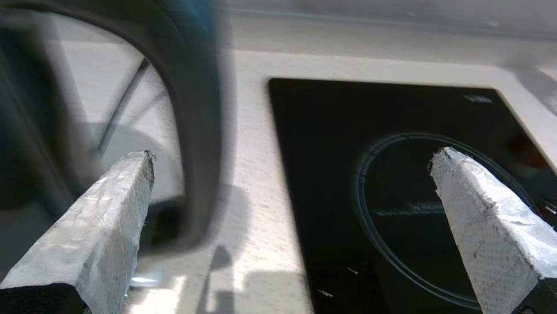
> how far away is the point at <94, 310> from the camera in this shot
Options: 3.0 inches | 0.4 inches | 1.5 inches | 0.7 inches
3.0 inches
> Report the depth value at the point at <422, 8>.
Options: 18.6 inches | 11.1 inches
18.6 inches
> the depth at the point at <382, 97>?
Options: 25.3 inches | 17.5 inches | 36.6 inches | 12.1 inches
17.5 inches
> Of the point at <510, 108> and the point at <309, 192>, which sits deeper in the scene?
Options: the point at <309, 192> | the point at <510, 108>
the point at <510, 108>
